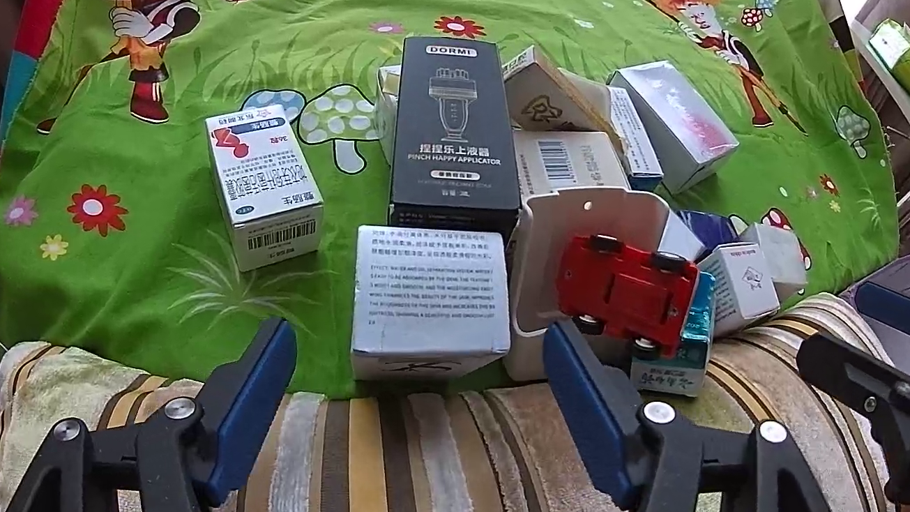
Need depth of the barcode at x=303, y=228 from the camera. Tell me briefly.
Along the camera's viewing axis, the barcode at x=303, y=228 is 0.182 m out.

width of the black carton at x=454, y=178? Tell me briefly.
For the black carton at x=454, y=178, the width is 0.038 m.

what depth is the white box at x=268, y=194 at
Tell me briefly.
The white box at x=268, y=194 appears at a camera distance of 0.173 m.

